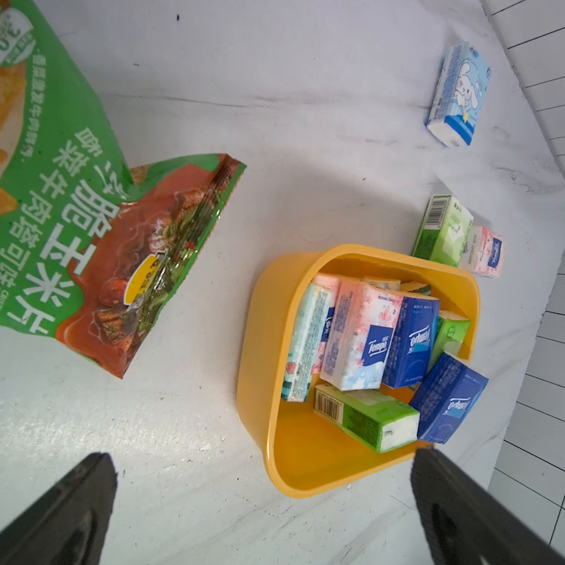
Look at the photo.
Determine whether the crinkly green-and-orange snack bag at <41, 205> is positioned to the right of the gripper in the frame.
no

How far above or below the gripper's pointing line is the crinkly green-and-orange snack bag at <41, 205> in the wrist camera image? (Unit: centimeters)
up 5.9

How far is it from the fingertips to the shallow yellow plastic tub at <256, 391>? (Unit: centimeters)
11.2

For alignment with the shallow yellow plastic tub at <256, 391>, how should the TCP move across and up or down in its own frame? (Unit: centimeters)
right 0.1, then down 6.3

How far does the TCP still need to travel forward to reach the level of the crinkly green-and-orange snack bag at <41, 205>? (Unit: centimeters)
5.5

